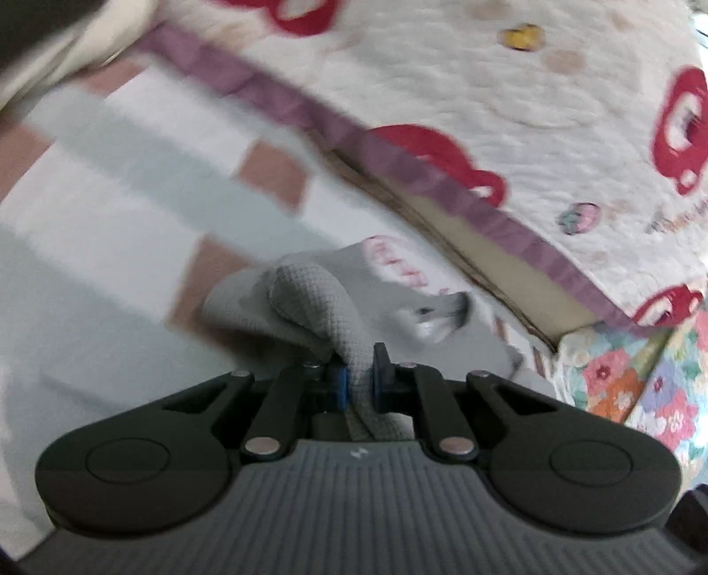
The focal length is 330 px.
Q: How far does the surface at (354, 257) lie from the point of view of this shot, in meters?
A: approximately 0.265 m
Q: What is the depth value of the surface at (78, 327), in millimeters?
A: approximately 124 mm
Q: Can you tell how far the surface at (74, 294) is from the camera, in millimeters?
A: approximately 128 mm
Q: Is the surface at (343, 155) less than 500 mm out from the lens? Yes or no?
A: yes
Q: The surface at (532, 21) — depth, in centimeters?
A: approximately 22.8 cm
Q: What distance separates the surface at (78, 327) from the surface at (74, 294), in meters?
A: approximately 0.018 m
